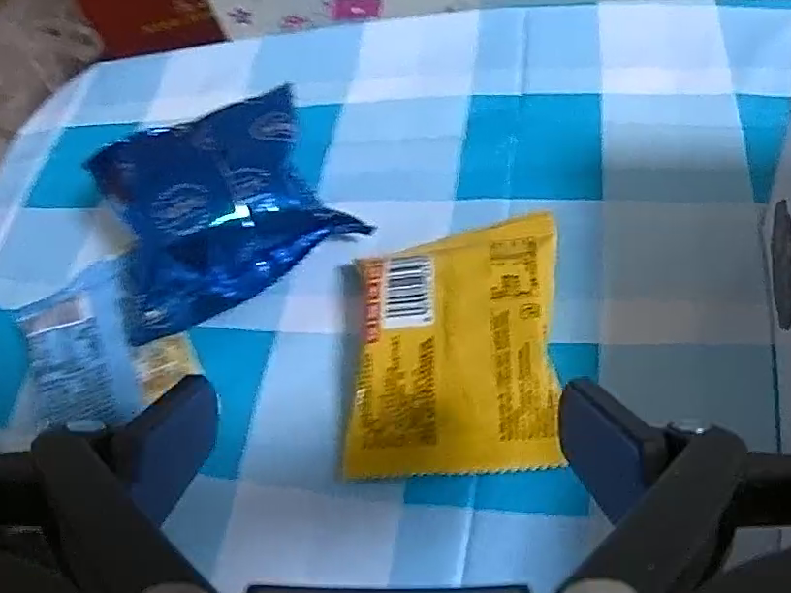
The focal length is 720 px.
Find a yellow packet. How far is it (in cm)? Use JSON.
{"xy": [454, 353], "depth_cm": 20.9}
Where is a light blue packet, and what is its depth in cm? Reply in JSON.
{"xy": [76, 353], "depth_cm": 23.7}
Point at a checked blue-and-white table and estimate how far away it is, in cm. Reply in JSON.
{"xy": [531, 72], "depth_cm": 29.3}
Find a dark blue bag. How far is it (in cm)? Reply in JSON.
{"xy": [211, 198], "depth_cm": 23.1}
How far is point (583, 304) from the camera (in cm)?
22.4
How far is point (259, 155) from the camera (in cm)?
24.4
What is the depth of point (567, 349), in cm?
21.6
